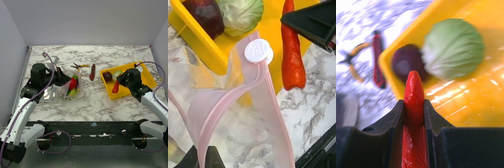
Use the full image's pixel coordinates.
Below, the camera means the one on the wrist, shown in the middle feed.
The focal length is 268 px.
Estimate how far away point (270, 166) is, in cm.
52.8
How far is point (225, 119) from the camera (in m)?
0.494
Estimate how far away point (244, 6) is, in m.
0.478
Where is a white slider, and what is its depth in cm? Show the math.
Pixel: (258, 51)
Edge pixels: (258, 62), (259, 38)
Size in the image = sqrt((259 - 258)^2 + (62 - 38)^2) = 24 px
Real size: about 1.4 cm
Depth = focal length * real size / size in the image = 268 * 1.4 / 24 = 15.6 cm
